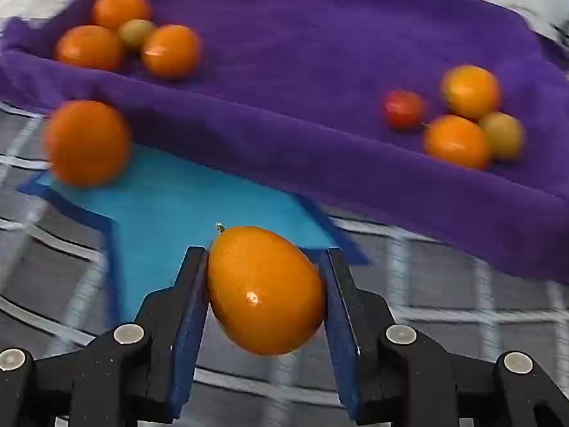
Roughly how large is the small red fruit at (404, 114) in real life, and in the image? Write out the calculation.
Actual span ≈ 2.2 cm
Endpoints: (404, 90), (404, 131)
Span in the image = 131 − 90 = 41 px
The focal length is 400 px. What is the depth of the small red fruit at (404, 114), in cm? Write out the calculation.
Distance from the camera = focal length × actual span ÷ span in the image = 400 × 2.2 ÷ 41 = 21.5 cm
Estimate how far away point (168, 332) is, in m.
0.079
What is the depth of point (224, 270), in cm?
10.4
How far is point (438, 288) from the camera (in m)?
0.155
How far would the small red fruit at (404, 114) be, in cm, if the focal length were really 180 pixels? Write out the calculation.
Distance from the camera = focal length × actual span ÷ span in the image = 180 × 2.2 ÷ 41 = 9.7 cm
